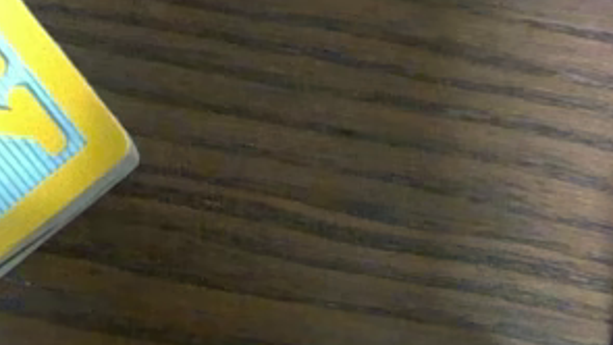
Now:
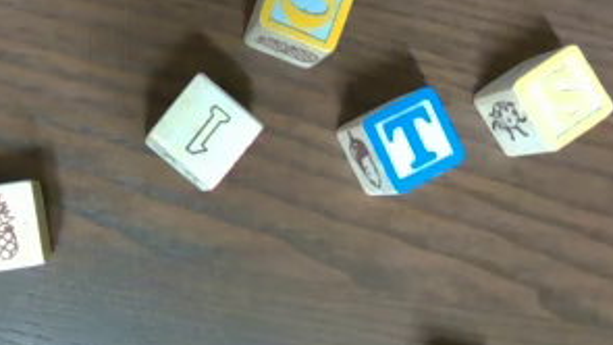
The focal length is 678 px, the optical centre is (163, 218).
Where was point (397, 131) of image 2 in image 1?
out of view
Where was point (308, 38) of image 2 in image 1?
out of view
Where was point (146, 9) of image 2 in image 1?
[361, 298]
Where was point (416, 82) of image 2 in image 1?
out of view
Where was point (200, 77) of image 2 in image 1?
out of view
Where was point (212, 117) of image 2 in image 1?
out of view
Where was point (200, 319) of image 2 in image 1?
out of view
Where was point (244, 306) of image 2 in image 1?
out of view
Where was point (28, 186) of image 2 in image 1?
out of view
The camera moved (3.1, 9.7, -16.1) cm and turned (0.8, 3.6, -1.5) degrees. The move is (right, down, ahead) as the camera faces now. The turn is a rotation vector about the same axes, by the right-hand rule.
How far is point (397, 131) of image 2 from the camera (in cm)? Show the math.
Match in image 1: out of view, so can't triangulate
Depth by eye ≈ 24.3 cm
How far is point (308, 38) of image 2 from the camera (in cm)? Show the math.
Match in image 1: out of view, so can't triangulate
Depth by eye ≈ 24.1 cm
